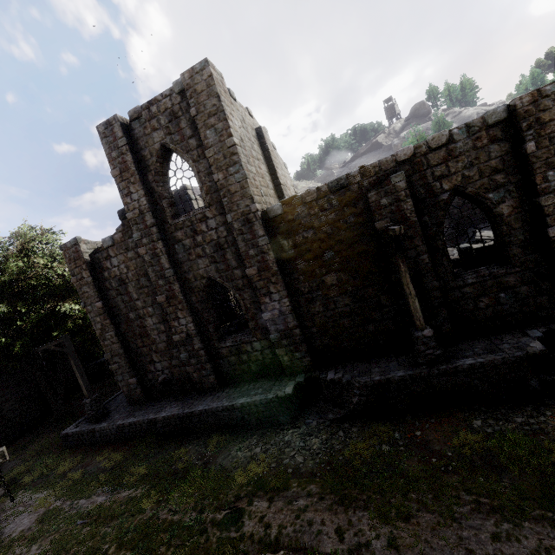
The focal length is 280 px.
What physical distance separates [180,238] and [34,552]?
1119 centimetres

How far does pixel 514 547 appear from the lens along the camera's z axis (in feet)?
16.4

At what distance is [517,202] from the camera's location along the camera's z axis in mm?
8891

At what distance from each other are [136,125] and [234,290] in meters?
8.35

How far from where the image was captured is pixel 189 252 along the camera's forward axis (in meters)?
12.4

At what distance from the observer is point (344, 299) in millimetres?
11000

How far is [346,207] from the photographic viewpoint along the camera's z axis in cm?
1035

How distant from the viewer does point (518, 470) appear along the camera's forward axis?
6238 mm

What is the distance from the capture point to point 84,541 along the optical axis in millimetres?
8094

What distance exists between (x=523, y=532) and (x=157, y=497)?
9485 millimetres

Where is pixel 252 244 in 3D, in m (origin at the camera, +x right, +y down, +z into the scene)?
(-1.00, -1.32, 11.26)

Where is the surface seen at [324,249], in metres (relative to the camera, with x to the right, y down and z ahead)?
(1.84, -1.10, 10.83)

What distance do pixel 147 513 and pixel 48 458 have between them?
26.1 feet

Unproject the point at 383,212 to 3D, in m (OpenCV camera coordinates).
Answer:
(3.73, -2.30, 9.73)

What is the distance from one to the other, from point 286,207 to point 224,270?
150 inches

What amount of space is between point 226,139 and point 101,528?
13.6 m

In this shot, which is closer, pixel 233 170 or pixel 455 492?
pixel 455 492

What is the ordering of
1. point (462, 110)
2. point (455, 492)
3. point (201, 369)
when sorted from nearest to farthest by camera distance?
1. point (455, 492)
2. point (201, 369)
3. point (462, 110)

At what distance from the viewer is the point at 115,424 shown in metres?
13.1

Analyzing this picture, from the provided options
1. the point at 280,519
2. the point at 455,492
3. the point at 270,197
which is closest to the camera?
the point at 455,492

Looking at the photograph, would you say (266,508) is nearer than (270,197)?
Yes

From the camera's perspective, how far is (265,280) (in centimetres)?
1138

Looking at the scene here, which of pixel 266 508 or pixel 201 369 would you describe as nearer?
pixel 266 508
